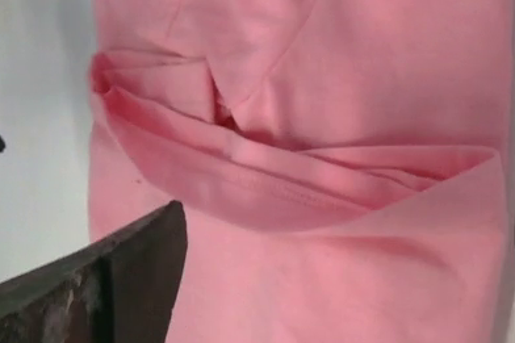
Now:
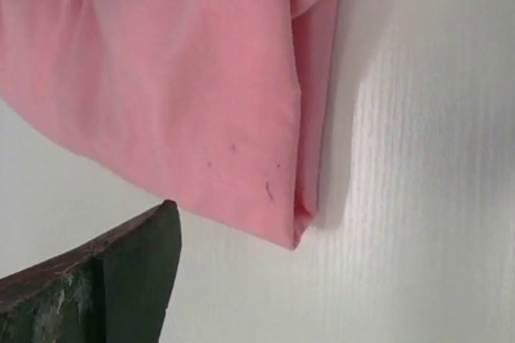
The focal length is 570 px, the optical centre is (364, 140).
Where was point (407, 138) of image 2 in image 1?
out of view
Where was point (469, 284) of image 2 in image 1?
out of view
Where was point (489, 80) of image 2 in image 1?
out of view
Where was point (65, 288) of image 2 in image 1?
on the gripper
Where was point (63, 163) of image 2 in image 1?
out of view
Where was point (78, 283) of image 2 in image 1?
on the gripper
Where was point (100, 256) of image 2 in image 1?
on the gripper
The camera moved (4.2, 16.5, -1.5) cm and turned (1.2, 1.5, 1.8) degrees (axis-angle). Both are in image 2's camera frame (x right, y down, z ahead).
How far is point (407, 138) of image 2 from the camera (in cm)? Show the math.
Match in image 1: out of view, so can't triangulate
Estimated depth ~ 21.6 cm
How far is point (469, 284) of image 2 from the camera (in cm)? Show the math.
Match in image 1: out of view, so can't triangulate
Estimated depth ~ 21.1 cm
